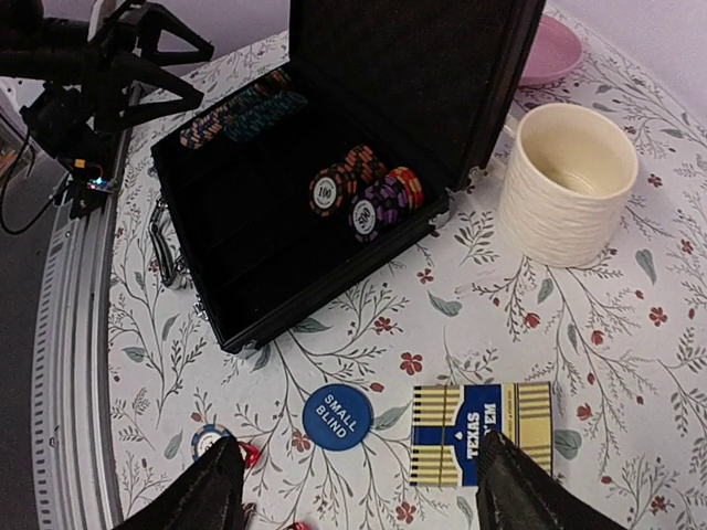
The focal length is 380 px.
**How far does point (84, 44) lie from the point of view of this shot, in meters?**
0.211 m.

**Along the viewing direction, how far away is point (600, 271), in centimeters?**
25.5 cm.

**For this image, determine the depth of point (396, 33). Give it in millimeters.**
268 mm.

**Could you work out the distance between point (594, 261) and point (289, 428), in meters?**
0.267 m.

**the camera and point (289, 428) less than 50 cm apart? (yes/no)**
Yes.

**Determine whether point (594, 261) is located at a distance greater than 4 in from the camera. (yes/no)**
Yes.

